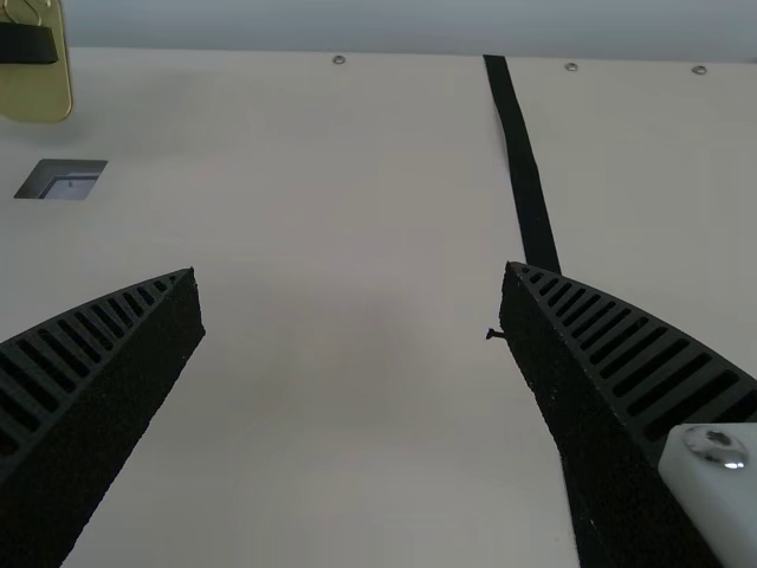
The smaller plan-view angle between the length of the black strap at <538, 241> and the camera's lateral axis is 89°.
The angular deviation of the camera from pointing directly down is 36°.
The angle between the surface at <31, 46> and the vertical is 34°.
